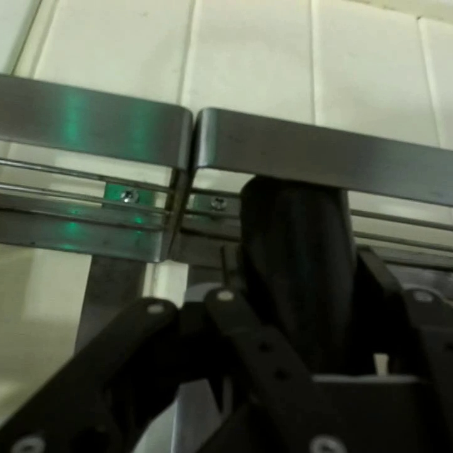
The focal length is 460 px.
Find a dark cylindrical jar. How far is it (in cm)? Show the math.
Position in the image: (297, 252)
Opposite edges: (241, 272), (354, 277)
Span in pixels = sqrt((354 - 241)^2 + (277 - 272)^2) = 113 px
Real span ≈ 3.5 cm
Distance from the camera = focal length * real span / span in pixels = 460 * 3.5 / 113 = 14.2 cm
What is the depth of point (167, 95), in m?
0.266
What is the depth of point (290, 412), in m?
0.076
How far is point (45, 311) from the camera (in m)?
0.201
